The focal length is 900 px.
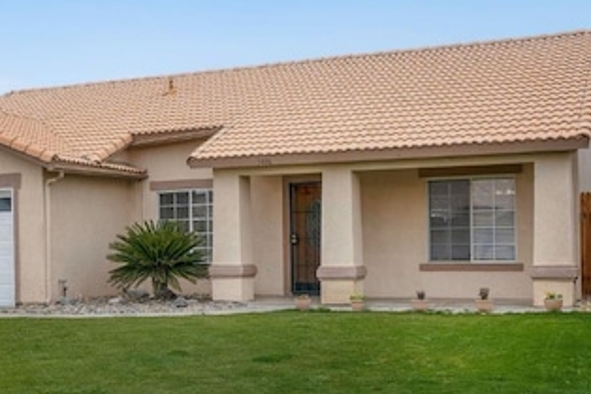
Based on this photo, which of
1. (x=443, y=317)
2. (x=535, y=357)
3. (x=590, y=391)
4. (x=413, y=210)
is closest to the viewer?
(x=590, y=391)

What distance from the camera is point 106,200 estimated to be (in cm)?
1989

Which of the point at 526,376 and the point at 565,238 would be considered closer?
the point at 526,376

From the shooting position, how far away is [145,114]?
71.6 feet

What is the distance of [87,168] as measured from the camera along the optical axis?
18.5 m

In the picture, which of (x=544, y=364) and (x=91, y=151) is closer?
(x=544, y=364)

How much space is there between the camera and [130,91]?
24.0 m

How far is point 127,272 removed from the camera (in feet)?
60.4

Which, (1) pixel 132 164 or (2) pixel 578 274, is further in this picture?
(1) pixel 132 164

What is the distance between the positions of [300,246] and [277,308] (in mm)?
2679

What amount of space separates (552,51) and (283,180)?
661 centimetres

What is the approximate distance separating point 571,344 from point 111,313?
328 inches

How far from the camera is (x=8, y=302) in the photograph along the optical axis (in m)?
18.2

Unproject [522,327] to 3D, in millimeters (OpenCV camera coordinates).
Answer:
(3290, 1902, 13400)

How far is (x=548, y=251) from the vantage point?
16357 millimetres

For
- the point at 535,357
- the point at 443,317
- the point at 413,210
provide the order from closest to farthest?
the point at 535,357 → the point at 443,317 → the point at 413,210

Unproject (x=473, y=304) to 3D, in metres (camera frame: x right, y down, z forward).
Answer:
(3.29, 2.01, 17.06)

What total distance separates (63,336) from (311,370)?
453 centimetres

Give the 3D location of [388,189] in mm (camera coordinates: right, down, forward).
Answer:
(1885, -145, 18672)

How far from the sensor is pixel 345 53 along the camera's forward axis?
23509 millimetres

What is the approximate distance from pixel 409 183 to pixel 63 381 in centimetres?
1047

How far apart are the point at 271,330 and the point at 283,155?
522 cm

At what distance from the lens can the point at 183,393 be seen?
8954mm
